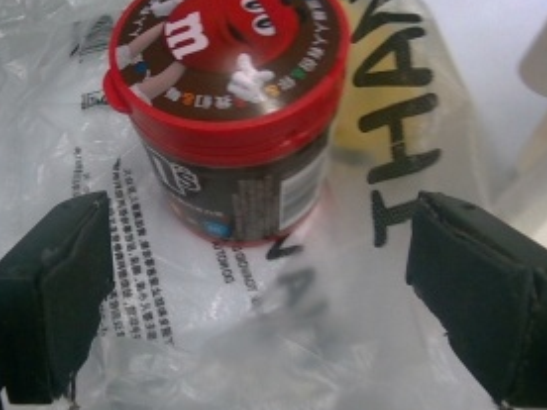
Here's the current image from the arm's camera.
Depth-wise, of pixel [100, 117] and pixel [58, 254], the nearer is pixel [58, 254].
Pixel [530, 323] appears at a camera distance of 7.0 centimeters.
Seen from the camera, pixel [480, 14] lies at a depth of 22.0 centimeters.
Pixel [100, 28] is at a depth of 21.0 centimeters.
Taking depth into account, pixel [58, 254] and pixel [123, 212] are 10.4 centimeters apart.
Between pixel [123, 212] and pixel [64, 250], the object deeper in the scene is pixel [123, 212].
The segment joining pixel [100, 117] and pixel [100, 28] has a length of 5.8 centimeters.
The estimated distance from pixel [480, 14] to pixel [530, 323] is 19.7 centimeters.
